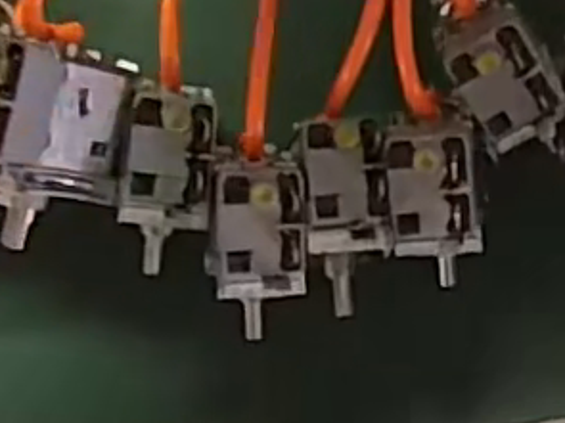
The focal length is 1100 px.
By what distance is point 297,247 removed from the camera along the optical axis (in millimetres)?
307

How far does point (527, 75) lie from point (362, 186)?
55 mm

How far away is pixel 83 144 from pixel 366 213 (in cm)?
7.9

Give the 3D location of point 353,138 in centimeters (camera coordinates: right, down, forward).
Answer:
(2.0, -2.0, 30.9)

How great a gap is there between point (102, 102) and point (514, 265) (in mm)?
138

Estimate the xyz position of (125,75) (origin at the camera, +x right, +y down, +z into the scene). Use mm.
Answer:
(-43, -37, 311)

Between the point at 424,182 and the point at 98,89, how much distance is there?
0.09 meters

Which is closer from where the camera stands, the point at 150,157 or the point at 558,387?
the point at 150,157

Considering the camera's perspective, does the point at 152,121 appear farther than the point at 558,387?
No

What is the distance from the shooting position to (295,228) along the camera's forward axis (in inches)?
12.03

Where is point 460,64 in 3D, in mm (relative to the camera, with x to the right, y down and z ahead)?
(49, -40, 300)

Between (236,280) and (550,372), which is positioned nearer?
(236,280)

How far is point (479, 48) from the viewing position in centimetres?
29.9

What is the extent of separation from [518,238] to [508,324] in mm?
28

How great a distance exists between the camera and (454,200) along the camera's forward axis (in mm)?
299

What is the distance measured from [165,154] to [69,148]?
26 mm

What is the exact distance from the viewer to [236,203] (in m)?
0.30

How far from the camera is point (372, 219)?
308 mm

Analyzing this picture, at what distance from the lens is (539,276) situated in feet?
1.15

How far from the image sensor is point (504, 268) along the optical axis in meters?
0.35

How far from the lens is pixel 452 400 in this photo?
0.34 m
